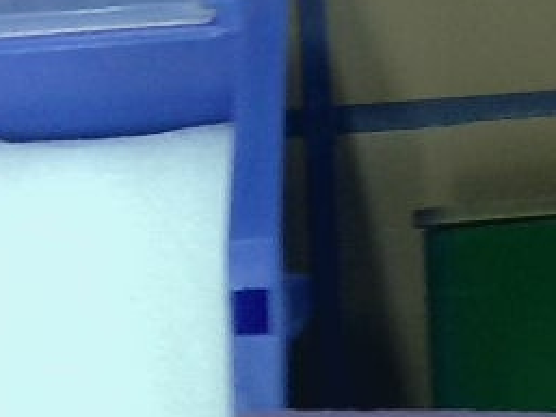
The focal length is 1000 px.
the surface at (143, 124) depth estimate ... 318 millimeters
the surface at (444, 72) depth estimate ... 326 millimeters
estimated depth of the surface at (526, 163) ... 324 millimeters
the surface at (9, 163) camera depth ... 318 millimeters
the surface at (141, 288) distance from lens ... 311 millimeters
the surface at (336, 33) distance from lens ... 328 millimeters
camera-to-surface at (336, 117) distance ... 328 millimeters
